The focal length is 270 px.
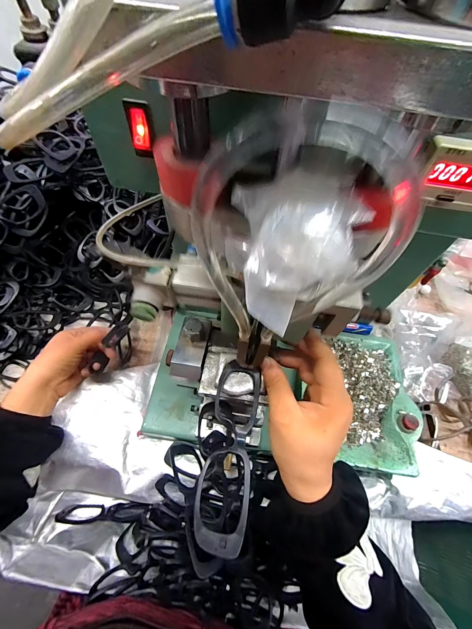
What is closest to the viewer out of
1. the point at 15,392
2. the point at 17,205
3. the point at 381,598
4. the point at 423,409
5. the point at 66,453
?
the point at 381,598

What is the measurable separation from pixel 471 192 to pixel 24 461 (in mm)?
494

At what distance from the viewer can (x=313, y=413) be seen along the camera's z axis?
8.82 inches

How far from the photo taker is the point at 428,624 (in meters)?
0.23

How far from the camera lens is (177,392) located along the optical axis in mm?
406

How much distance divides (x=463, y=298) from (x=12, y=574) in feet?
3.13

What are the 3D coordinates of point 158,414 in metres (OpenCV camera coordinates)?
(-0.113, 0.146, 0.389)

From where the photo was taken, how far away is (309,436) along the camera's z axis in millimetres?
218

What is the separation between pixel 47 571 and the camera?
0.37 metres

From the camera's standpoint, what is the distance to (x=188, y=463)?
39.4cm

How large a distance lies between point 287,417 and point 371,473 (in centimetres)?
29.1

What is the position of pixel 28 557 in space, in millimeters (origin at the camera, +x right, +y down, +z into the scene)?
(-292, 343, 376)

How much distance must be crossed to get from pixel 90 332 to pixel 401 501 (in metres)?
0.52

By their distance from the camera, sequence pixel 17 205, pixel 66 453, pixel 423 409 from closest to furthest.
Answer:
pixel 66 453
pixel 17 205
pixel 423 409

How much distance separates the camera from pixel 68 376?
0.37 meters

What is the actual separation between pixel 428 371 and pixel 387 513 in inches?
9.86

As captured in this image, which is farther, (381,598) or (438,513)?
(438,513)

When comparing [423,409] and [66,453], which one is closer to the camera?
[66,453]

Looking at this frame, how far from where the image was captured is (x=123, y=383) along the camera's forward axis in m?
0.44

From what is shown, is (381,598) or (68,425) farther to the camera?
(68,425)

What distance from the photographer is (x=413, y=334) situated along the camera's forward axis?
1.533 feet

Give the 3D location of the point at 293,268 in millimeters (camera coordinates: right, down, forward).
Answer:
(25, -20, 117)

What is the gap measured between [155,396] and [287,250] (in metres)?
0.36
